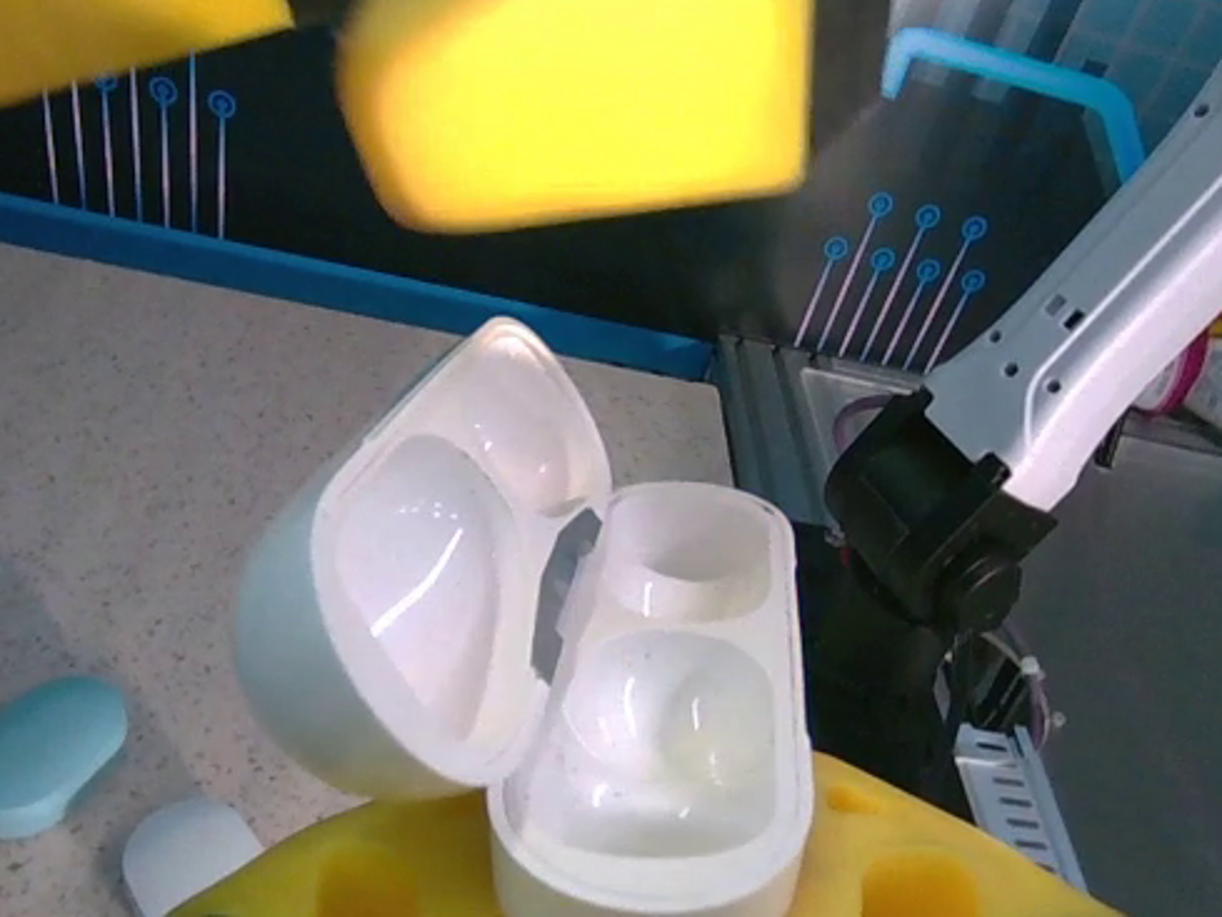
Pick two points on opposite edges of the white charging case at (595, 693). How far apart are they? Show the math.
True size ≈ 4.1 cm
Opposite edges: (347, 450), (793, 888)
Size in the image = sqrt((793 - 347)^2 + (888 - 450)^2) = 625 px
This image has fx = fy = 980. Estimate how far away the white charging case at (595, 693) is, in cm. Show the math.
Distance from the camera = focal length * true size / size in the image = 980 * 4.1 / 625 = 6.4 cm
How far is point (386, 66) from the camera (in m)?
0.064
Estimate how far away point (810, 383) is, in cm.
71.2
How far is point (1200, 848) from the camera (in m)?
0.468
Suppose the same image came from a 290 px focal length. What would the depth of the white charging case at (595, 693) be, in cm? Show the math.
Distance from the camera = focal length * true size / size in the image = 290 * 4.1 / 625 = 1.9 cm
